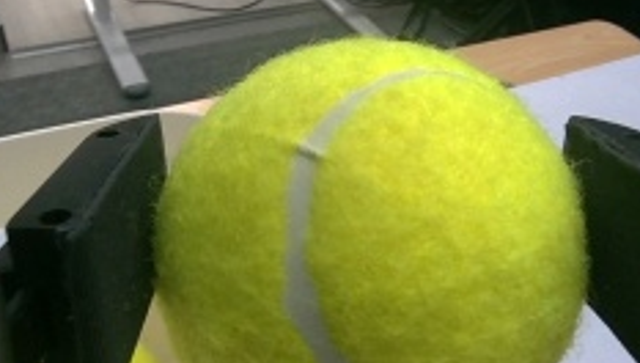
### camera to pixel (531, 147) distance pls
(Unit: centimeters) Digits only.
8.6

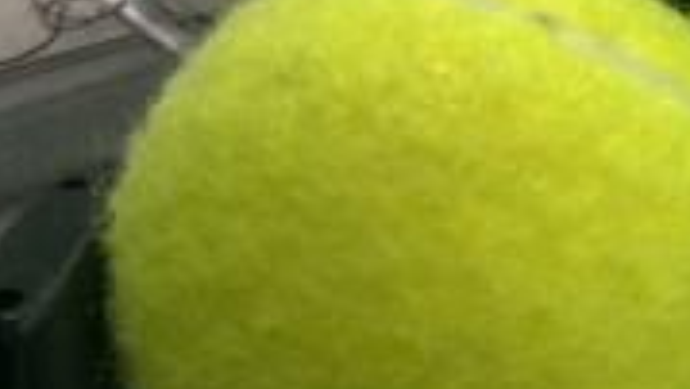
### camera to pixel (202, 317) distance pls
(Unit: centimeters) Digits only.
7.4

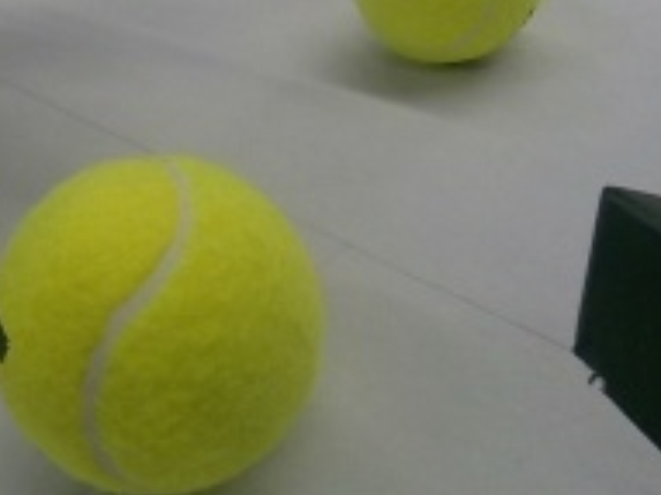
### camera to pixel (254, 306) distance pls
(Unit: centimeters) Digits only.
13.1

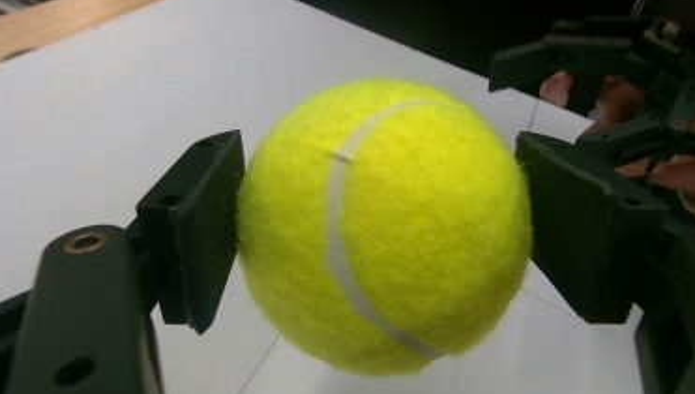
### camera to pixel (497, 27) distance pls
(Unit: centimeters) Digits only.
87.5

